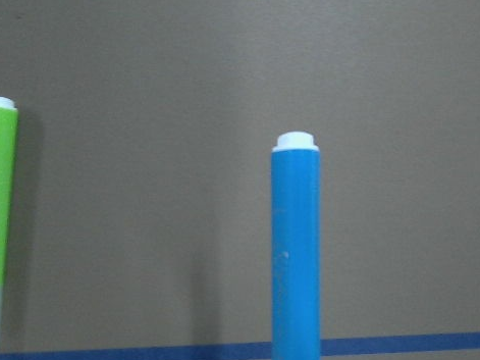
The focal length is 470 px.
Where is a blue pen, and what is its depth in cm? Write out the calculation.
Location: (297, 156)
Opposite edges: (272, 293), (318, 293)
Span in the image = 318 - 272 = 46 px
Physical span ~ 1.3 cm
Distance = focal length * physical span / span in the image = 470 * 1.3 / 46 = 13.3 cm
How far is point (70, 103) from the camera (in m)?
0.256
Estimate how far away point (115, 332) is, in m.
0.263
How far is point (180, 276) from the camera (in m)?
0.263
